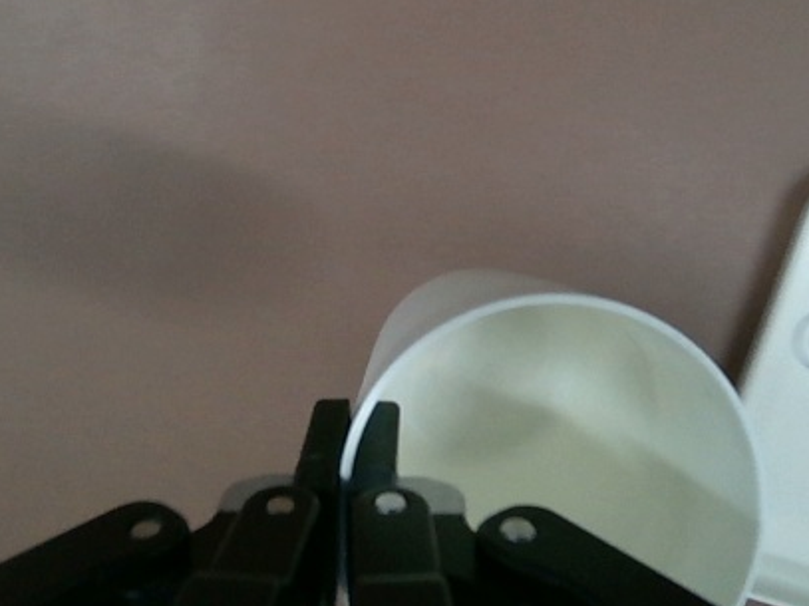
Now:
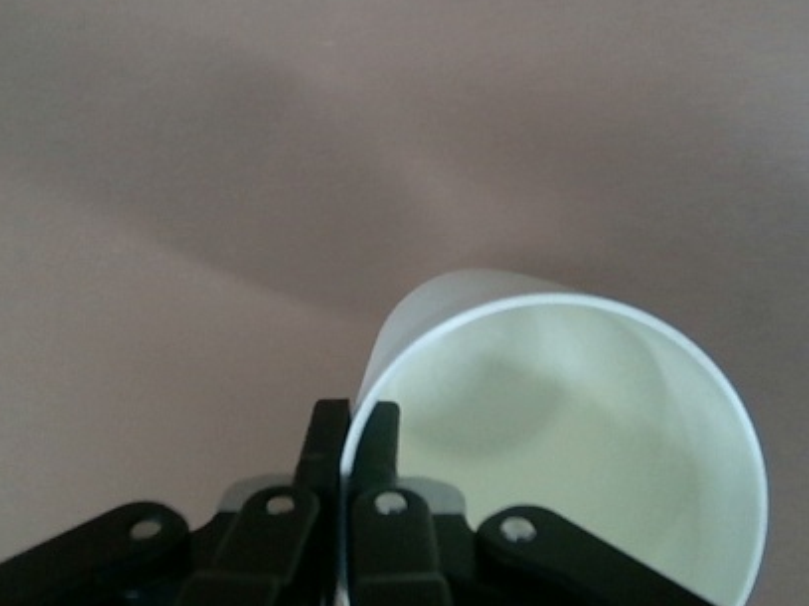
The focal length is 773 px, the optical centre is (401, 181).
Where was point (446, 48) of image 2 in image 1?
[65, 220]
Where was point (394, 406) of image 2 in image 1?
on the gripper
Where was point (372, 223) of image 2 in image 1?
[32, 356]
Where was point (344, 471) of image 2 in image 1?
on the gripper
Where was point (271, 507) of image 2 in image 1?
on the gripper
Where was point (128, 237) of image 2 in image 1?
out of view
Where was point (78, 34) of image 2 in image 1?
out of view
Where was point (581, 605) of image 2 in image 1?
on the gripper
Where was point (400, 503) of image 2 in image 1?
on the gripper
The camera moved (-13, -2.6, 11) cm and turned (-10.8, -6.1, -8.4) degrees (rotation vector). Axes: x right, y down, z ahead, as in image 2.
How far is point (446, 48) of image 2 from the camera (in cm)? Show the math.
Same point in image 1: (65, 220)
Lens distortion: small
Corrected for the turn = (65, 220) rotated by (10.8, 6.1, 8.4) degrees = (163, 33)
Shift in x = 163 - 446 = -283 px
Pixels from centre = 163 - 401 = -238 px
Depth = (focal length * move right - pixels from centre * move ahead) / shift = (773 * (-13) - (-238) * 11) / (-283) = (-10049 - (-2618)) / (-283) = -7431 / (-283) = 26.3 cm
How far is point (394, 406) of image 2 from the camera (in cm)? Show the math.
Same point in image 1: it moves with the camera, so can't triangulate
Estimated depth ≈ 15.7 cm
